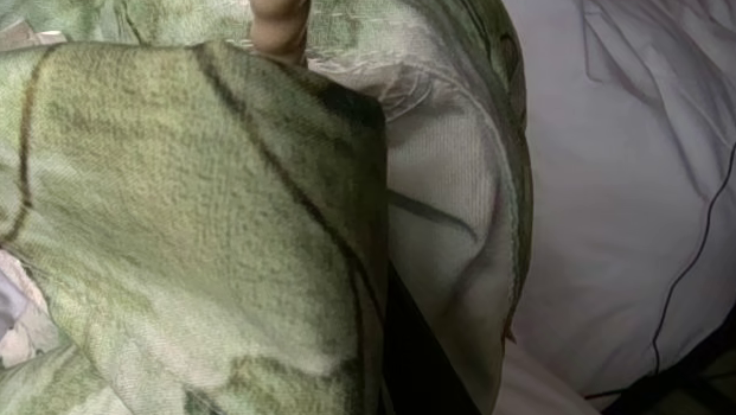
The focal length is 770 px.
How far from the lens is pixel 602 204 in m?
1.163

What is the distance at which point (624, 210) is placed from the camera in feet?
3.792

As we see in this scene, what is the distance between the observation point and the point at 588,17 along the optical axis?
1.206 m

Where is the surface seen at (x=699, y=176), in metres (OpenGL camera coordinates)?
(0.445, 0.039, -1.150)

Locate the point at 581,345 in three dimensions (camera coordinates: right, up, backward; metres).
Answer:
(0.319, -0.215, -1.230)

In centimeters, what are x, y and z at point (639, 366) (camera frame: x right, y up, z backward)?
(40.5, -24.7, -123.4)

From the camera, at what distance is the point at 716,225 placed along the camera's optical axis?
114.8 cm

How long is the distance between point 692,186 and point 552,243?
19.5 cm

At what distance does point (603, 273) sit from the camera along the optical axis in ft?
3.896

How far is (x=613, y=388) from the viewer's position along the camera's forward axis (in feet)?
4.092

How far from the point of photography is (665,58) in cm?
124.6

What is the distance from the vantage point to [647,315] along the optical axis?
1193 millimetres

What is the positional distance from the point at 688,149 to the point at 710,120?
0.080 meters

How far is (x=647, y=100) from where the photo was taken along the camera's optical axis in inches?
46.09

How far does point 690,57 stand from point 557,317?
17.59 inches
